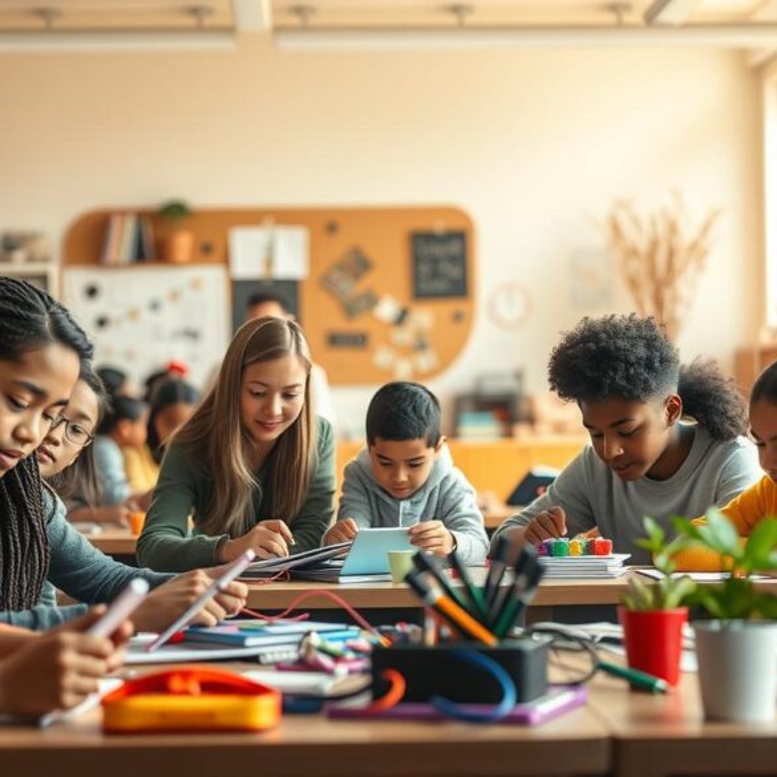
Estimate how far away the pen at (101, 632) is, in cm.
134.8
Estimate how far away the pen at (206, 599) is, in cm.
171.9
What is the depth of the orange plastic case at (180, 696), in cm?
128.3
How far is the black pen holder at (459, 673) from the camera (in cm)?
134.0
